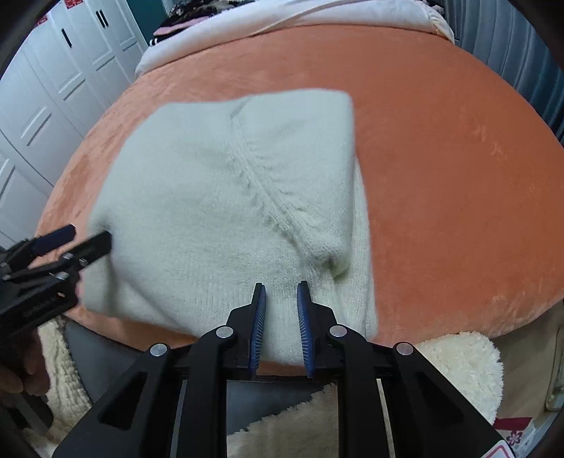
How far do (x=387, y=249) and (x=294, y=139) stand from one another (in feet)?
0.343

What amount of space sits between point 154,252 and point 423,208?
208 millimetres

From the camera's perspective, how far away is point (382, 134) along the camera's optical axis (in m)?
0.208

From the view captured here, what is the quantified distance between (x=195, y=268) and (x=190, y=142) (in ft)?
0.355

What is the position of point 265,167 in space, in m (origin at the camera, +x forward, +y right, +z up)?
(0.131, -0.011, 0.043)

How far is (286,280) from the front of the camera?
111 mm

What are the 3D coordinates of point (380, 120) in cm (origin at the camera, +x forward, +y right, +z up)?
(21.9, 11.8, 14.2)

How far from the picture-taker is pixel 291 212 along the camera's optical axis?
0.377 ft

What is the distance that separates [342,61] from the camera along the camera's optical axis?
0.322 m

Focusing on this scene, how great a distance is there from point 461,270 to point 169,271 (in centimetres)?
21.1

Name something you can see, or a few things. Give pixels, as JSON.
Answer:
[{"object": "fluffy cream rug", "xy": [458, 366]}]

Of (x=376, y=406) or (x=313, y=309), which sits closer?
(x=376, y=406)

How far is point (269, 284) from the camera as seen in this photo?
0.365 ft

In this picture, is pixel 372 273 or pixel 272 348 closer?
pixel 272 348

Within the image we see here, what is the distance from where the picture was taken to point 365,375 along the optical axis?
5.2 cm

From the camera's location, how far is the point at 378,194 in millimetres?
175

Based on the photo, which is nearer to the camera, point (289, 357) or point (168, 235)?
point (289, 357)

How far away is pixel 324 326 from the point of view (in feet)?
0.259
